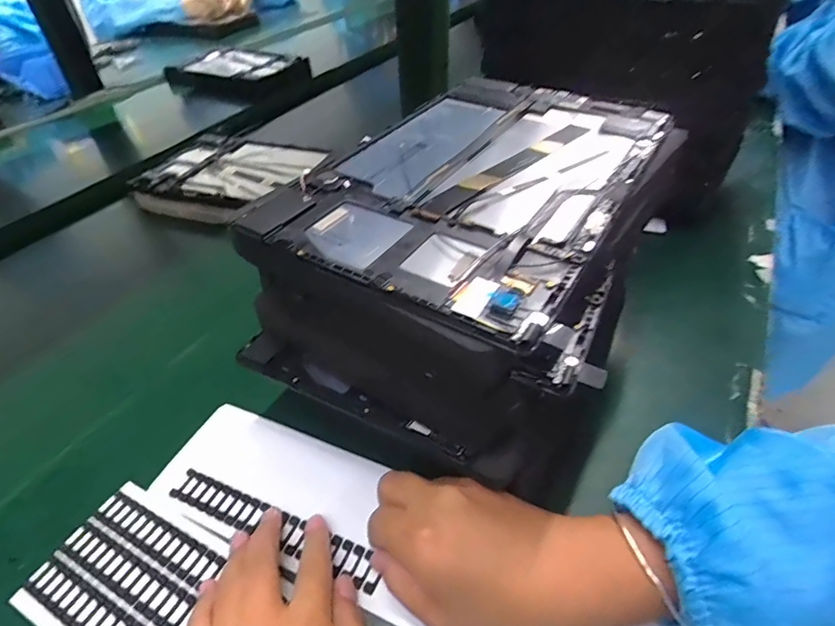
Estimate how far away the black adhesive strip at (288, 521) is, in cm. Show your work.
Edge pixels: (184, 483), (380, 577)
True size ~ 12.5 cm
Apparent size = sqrt((380 - 184)**2 + (577 - 483)**2) = 217 px
Focal length ~ 490 px
Distance from the camera = focal length * true size / apparent size = 490 * 12.5 / 217 = 28.2 cm
